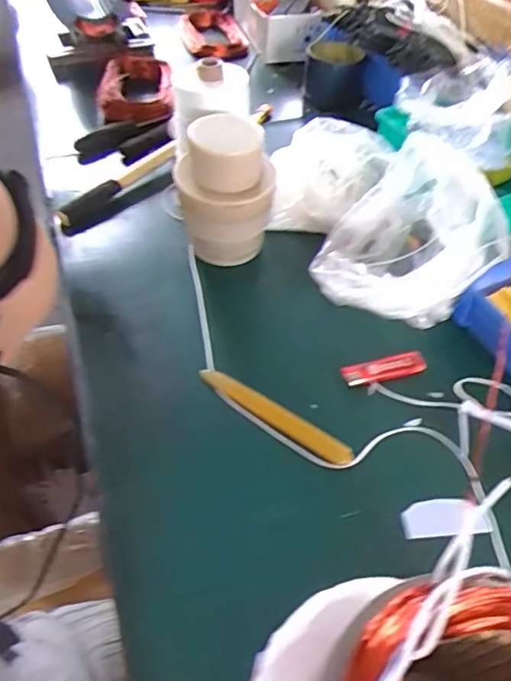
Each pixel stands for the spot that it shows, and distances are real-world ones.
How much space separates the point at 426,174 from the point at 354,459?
337 millimetres

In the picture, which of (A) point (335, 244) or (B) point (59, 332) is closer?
(A) point (335, 244)

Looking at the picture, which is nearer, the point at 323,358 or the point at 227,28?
the point at 323,358

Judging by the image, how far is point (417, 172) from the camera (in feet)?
1.908

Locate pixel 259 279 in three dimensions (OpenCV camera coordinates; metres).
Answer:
(0.005, -0.076, 0.628)

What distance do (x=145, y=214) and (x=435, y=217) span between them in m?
0.378

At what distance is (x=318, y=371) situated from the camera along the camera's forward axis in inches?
21.43

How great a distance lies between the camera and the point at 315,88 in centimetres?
90.3

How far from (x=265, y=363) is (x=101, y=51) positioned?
2.512ft

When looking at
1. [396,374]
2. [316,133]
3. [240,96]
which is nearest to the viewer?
[396,374]

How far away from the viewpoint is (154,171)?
2.379 ft

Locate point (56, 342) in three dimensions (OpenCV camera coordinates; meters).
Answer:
(-0.367, 0.003, 0.941)

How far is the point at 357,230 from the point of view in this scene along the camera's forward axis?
2.064ft

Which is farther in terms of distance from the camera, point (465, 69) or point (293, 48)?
point (293, 48)

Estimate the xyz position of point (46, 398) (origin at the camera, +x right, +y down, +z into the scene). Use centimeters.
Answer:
(-43.6, 12.0, 107.5)

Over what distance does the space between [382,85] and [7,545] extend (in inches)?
36.95

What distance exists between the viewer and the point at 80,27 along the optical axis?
3.093ft

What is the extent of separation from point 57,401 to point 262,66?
2.625ft

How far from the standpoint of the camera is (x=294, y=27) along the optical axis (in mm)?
945

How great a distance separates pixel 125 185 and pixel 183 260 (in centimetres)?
16.3

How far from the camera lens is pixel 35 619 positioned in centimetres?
56.6

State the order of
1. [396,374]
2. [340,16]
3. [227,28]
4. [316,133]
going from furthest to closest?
1. [227,28]
2. [340,16]
3. [316,133]
4. [396,374]

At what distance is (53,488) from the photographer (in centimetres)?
116.4
